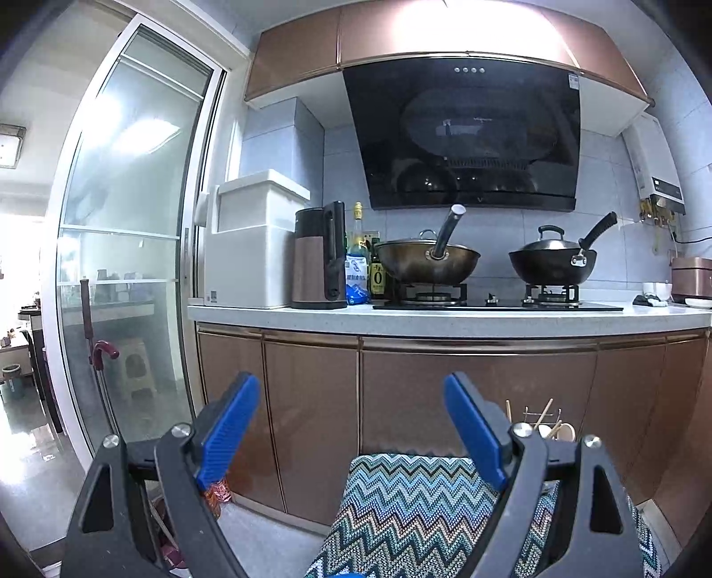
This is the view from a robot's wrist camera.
The black wok at <552, 265> and the zigzag cloth at <410, 503>: which is further from the camera?
the black wok
Estimate the distance that separates the chopsticks at <544, 412> and the white counter at <445, 320>. No need to be exact.
283 millimeters
What depth would a depth sensor at the camera report for the pale spoon at <565, 431>? No need to be exact.
345 millimeters
How far would I have to move to get from the spot at <371, 146> to the zigzag cloth at <410, 503> in a straight line? No need to be exact.
1081 millimeters
Along the viewing direction, how far away is the chopsticks at <544, 412>? No need to be exact.
393 millimeters
